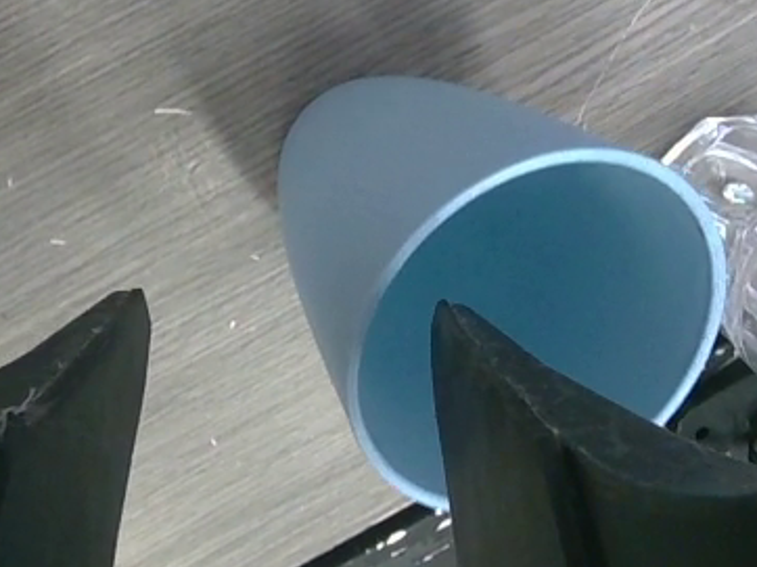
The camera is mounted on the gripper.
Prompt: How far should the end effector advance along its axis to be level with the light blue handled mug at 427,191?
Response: 12 millimeters

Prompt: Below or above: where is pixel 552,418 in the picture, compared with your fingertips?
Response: Below

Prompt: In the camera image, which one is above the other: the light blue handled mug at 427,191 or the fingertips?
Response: The light blue handled mug at 427,191

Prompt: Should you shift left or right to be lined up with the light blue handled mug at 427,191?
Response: Right

